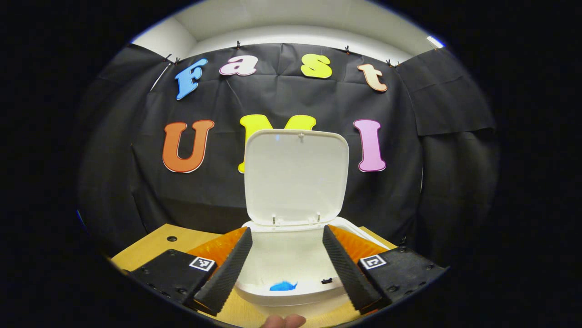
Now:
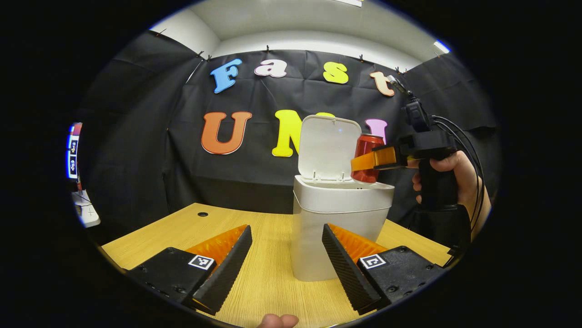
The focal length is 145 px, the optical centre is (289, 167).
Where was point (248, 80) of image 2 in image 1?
[213, 81]
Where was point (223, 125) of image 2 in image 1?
[184, 137]
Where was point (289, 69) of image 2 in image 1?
[260, 65]
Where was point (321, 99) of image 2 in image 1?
[297, 98]
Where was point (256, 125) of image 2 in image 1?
[219, 136]
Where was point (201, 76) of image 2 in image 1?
[166, 82]
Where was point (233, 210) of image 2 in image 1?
[204, 232]
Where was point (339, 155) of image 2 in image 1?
[312, 189]
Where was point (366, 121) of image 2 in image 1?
[355, 123]
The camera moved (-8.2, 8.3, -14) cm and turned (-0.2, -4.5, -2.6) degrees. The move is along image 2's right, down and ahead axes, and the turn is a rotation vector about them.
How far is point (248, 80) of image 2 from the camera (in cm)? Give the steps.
Same point in image 1: (213, 81)
Lens distortion: too large to triangulate
Depth by eye ≈ 71.9 cm
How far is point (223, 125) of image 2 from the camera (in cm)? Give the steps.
Same point in image 1: (184, 137)
Lens distortion: too large to triangulate
Depth by eye ≈ 72.0 cm
